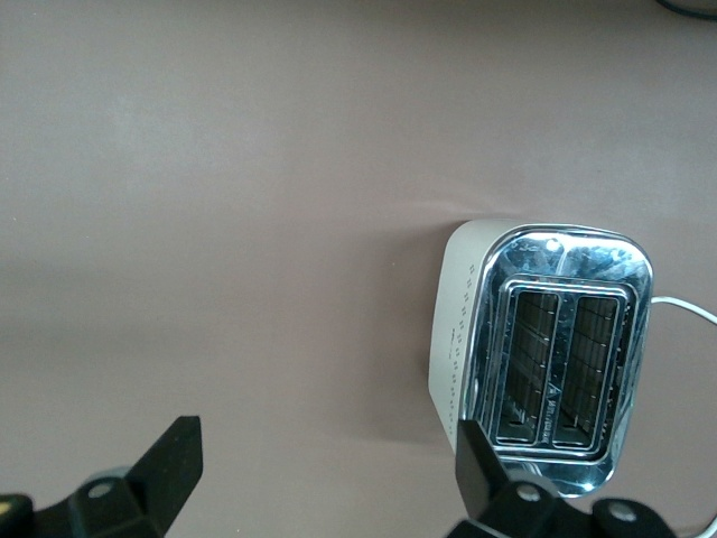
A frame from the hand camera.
[request] Give me the range from the camera to the spot at (530, 442). (in mm) A rough figure will do. Just the number.
[reply] 390
[request] Give me the range from the camera to the toaster at (459, 335). (in mm) A rough figure will do. Just the number.
[reply] 406
[request] Give me the range from the camera to the spot at (214, 323). (in mm) A rough figure will do. Just the number.
[reply] 549
[request] Give me the range from the camera to the spot at (236, 237). (in mm) A rough figure will do. Just the number.
[reply] 533
[request] Give me the range from the camera to the spot at (346, 480). (in mm) A rough figure will do. Just the number.
[reply] 585
[request] Give me the range from the camera to the spot at (678, 142). (in mm) A rough figure will do. Just the number.
[reply] 526
